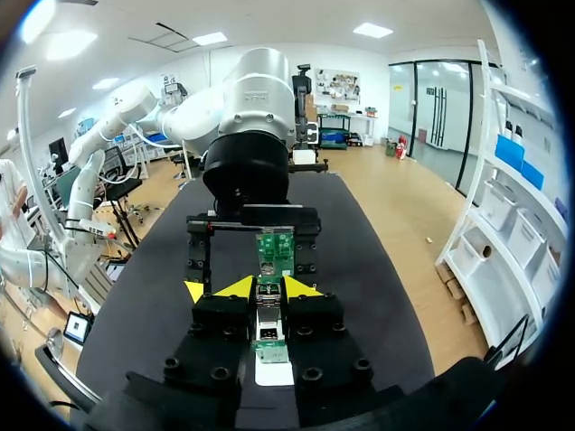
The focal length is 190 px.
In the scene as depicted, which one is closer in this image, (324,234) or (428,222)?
(324,234)

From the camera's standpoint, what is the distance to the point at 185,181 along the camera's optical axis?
8.767 feet

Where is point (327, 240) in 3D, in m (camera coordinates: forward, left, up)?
(0.467, -0.100, -0.063)

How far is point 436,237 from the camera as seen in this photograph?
4.751 ft

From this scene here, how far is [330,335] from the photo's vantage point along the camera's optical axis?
0.065m

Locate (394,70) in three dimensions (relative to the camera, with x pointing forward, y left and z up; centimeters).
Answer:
(293.6, -258.2, 333.2)

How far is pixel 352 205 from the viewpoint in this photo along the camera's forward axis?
59.5 cm

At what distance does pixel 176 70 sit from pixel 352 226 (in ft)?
14.548

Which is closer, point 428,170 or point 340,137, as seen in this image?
point 428,170

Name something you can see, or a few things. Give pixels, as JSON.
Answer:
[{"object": "module", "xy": [268, 316]}, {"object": "board", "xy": [276, 256]}]

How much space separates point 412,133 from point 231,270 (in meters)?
4.458

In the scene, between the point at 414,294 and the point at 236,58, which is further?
the point at 236,58

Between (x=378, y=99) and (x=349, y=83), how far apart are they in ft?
2.699

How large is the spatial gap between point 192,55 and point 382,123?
455.2 cm

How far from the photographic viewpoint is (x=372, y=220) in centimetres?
172.1

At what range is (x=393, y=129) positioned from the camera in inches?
149.31

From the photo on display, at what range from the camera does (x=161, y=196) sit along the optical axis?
2305mm

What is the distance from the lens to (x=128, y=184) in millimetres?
1529
